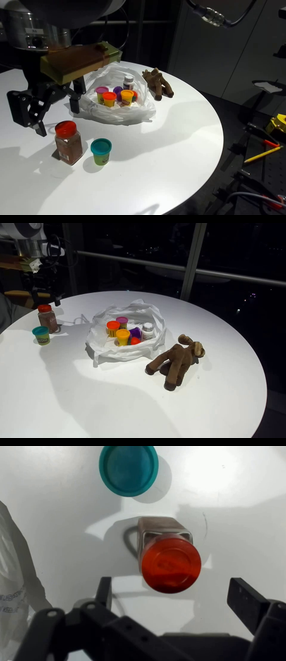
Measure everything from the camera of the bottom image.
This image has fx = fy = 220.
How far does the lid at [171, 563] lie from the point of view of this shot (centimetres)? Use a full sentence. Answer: The estimated depth of the lid at [171, 563] from the camera is 15.8 cm.
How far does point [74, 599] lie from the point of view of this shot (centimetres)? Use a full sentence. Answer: Point [74, 599] lies at roughly 28.5 cm from the camera.
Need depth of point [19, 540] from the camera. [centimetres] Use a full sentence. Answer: Point [19, 540] lies at roughly 25.5 cm from the camera.
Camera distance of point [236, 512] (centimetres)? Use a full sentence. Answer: Seen from the camera, point [236, 512] lies at a depth of 26.0 cm.
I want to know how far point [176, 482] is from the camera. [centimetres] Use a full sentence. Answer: The camera sees point [176, 482] at a depth of 24.5 cm.
